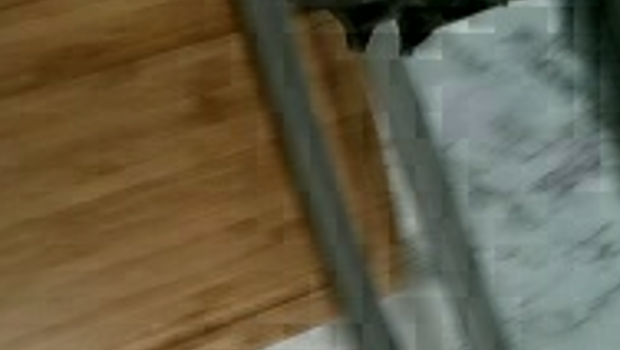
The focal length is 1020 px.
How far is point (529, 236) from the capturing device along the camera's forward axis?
510 mm

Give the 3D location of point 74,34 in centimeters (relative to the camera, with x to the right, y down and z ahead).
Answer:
(-9.9, -5.9, 42.4)

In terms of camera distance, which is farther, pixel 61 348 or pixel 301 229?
pixel 301 229

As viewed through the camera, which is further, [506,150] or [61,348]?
[506,150]

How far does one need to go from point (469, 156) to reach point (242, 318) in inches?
5.94

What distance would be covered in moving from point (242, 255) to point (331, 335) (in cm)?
6.1

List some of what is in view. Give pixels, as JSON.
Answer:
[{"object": "glass pane", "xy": [611, 252]}]

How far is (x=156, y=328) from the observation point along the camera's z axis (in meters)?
0.411

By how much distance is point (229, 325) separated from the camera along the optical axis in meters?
0.423

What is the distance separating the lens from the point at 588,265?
0.519 metres

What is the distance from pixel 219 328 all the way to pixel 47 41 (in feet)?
0.459

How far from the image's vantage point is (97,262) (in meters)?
0.408

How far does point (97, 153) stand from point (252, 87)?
0.076 m

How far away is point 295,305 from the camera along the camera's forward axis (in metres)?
0.435

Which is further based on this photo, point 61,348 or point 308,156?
point 308,156

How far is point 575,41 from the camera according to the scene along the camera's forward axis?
0.546 metres

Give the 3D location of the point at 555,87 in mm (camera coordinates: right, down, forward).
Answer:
(124, -44, 535)

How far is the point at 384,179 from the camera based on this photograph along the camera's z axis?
18.27 inches
